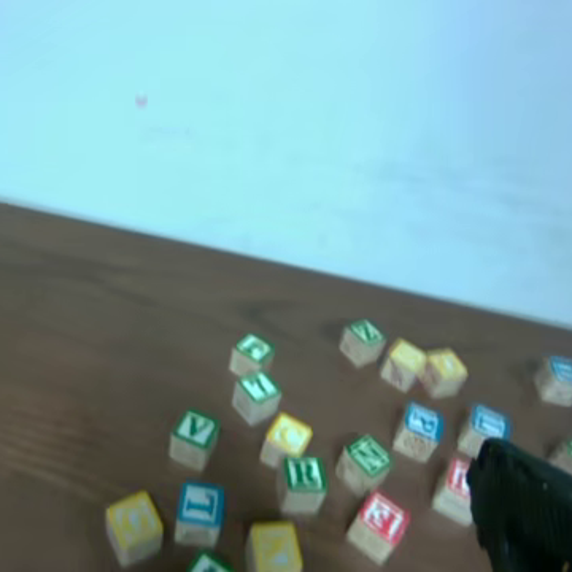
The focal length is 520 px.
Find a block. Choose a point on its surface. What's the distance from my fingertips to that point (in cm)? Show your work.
Where the fingertips would meet: pixel (210, 469), depth ≈ 9.5 cm
Block: pixel (132, 518), depth ≈ 34.4 cm
Forward = object depth - fingertip depth = 34.4 - 9.5 = 24.9 cm
Right of the fingertips ≈ -5.4 cm
Down from the fingertips ≈ 12.2 cm
Distance = sqrt(forward^2 + right^2 + down^2) = sqrt(24.9^2 + (-5.4)^2 + 12.2^2) = 28.2 cm
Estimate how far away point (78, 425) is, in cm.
43.0
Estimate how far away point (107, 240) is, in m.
0.637
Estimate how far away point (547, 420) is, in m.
0.495
